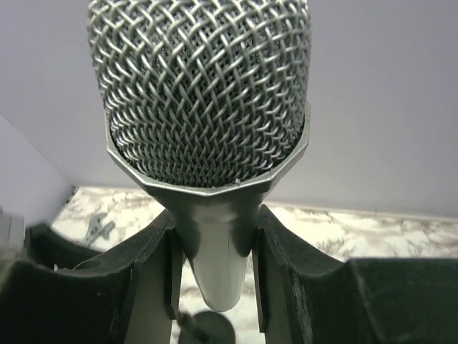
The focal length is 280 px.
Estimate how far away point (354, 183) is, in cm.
59.8
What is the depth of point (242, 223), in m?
0.096
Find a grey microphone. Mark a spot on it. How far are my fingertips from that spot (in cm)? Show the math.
Where the fingertips would meet: at (219, 210), depth: about 14.9 cm
Grey microphone: at (202, 79), depth: about 5.7 cm
Ahead = object depth - fingertip depth = 5.7 - 14.9 = -9.2 cm
Right of the fingertips: about 0.0 cm
Down from the fingertips: about -3.9 cm
Total distance = sqrt(ahead^2 + right^2 + down^2) = sqrt((-9.2)^2 + 0.0^2 + (-3.9)^2) = 10.0 cm
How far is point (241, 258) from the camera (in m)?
0.124
